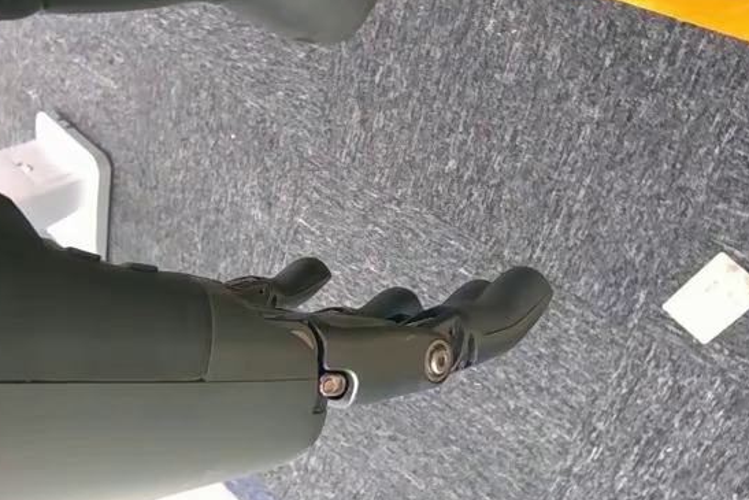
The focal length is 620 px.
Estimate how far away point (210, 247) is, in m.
1.07
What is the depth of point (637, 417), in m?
0.64
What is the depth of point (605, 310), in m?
0.64
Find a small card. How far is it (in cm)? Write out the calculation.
Location: (714, 296)
Endpoints: (684, 329), (743, 270)
Apparent size = sqrt((743 - 684)^2 + (329 - 270)^2) = 83 px
Real size ≈ 7.9 cm
Distance = focal length * real size / apparent size = 620 * 7.9 / 83 = 59.0 cm
